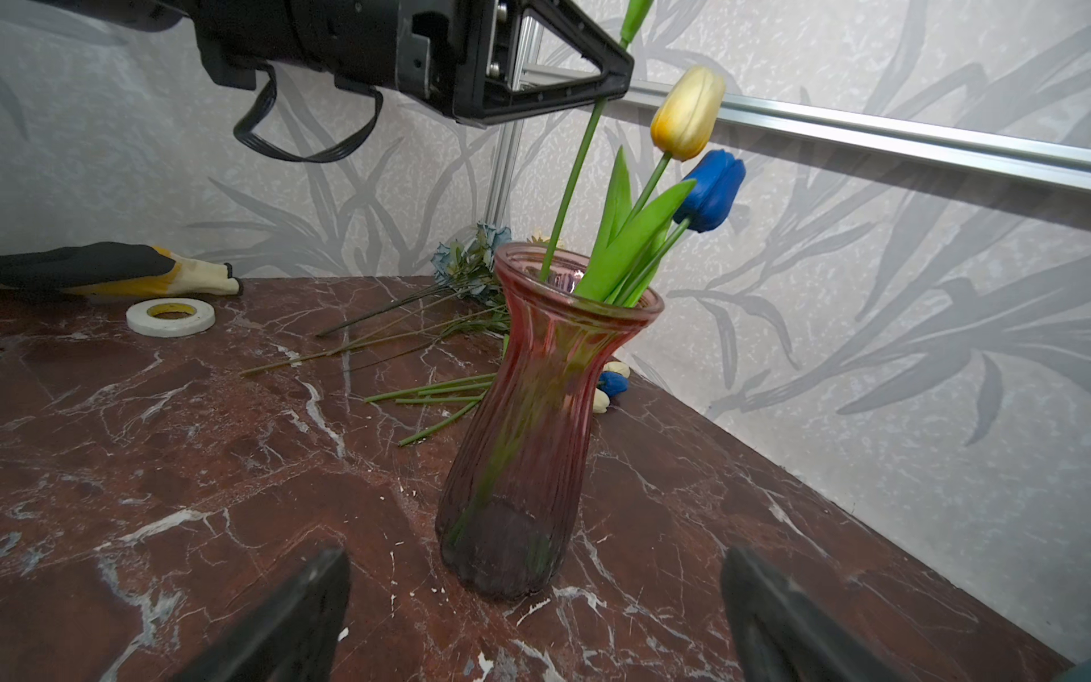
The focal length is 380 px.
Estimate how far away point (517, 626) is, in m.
0.262
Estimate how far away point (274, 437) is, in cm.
34.0
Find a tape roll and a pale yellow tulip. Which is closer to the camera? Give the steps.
Tape roll: at (149, 325), depth ≈ 40.4 cm
Pale yellow tulip: at (683, 121), depth ≈ 21.5 cm
Compare the depths: 21.5 < 40.4
Closer to the camera: pale yellow tulip
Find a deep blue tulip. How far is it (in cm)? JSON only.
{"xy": [717, 174], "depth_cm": 21.8}
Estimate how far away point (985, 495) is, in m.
0.429
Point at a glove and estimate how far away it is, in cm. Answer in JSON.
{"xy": [111, 268], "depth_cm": 41.7}
